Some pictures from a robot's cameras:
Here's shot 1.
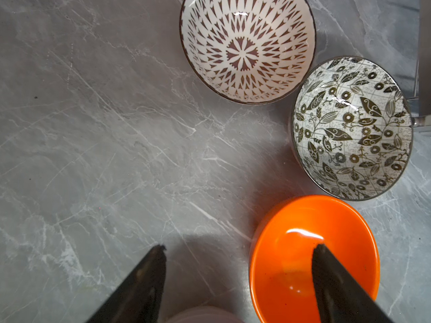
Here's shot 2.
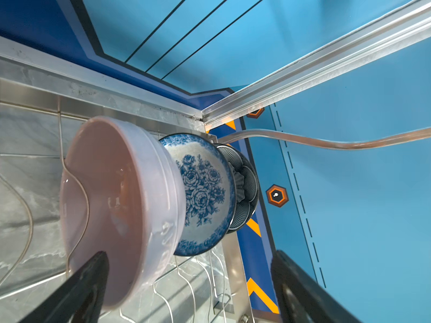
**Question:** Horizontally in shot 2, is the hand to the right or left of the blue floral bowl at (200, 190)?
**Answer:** Left

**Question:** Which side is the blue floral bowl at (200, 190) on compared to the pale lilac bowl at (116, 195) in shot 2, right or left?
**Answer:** Right

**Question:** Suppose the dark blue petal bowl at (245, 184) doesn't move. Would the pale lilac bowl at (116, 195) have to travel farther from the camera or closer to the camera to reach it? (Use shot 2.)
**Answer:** Farther

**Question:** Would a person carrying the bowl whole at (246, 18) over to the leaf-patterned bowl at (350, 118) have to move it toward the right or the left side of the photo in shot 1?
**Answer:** Right

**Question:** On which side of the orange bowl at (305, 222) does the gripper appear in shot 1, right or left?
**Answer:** Left

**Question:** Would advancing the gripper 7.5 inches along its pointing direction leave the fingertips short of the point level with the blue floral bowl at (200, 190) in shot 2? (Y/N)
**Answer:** N

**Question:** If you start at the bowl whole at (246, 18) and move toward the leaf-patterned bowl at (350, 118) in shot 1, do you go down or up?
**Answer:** Down

